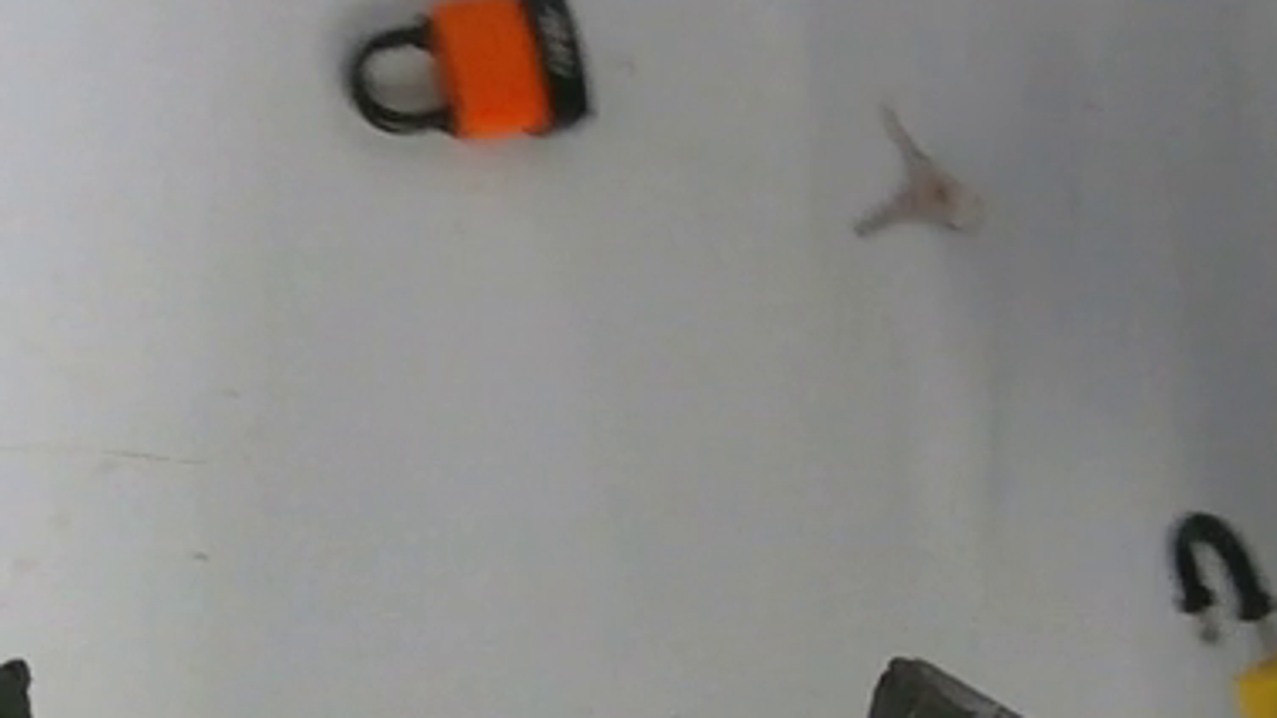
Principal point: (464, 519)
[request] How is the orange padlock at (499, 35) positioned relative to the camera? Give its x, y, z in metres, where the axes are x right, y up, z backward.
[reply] 0.010, 0.144, -0.433
